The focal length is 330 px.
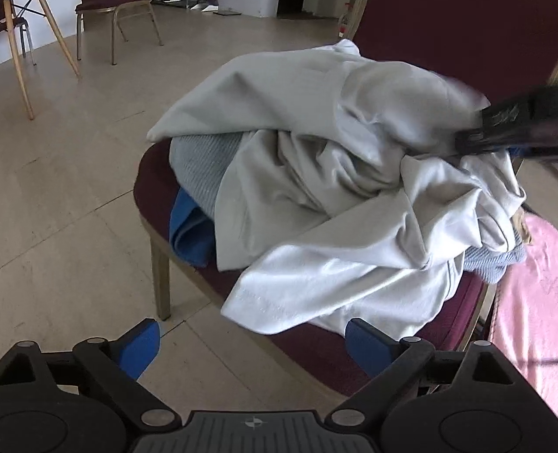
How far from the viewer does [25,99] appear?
1071 millimetres

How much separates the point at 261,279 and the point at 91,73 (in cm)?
193.6

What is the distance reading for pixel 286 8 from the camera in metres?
3.095

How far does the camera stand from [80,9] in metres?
1.388

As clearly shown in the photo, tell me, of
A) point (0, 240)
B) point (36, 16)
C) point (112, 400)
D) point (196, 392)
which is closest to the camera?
point (112, 400)

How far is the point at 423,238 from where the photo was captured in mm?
173

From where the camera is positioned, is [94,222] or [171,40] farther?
[171,40]

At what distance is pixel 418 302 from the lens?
210 mm

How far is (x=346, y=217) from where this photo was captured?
0.184m

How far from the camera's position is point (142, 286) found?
695mm

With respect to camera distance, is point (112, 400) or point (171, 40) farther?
point (171, 40)

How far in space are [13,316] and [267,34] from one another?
2584 mm

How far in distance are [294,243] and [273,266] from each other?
0.061ft

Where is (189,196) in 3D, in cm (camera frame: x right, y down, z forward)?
(-7.0, -2.4, 24.7)

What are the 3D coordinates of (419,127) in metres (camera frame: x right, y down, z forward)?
(0.099, -0.070, 0.206)

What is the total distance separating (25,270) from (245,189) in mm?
784

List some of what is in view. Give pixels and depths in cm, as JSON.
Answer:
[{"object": "maroon chair", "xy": [470, 16], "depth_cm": 34.6}]

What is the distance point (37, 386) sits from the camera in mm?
56
